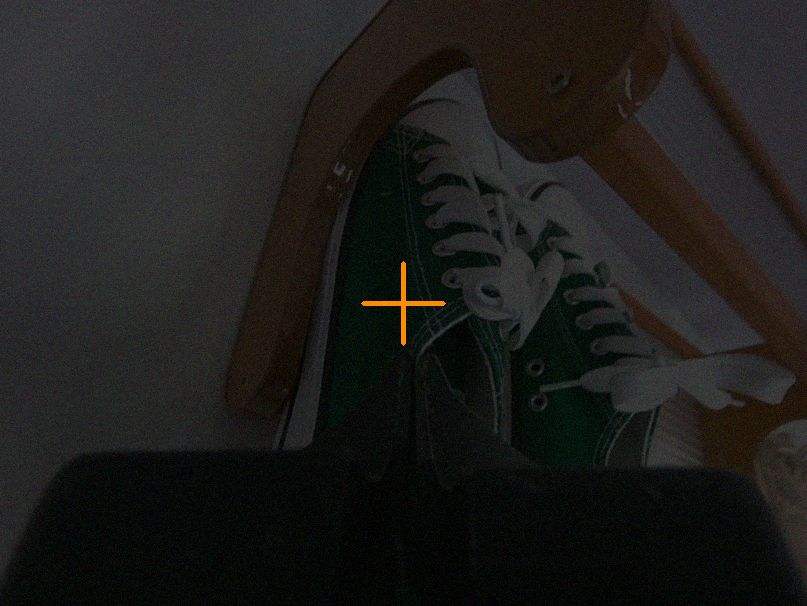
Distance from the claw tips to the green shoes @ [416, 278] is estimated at 0.03m.
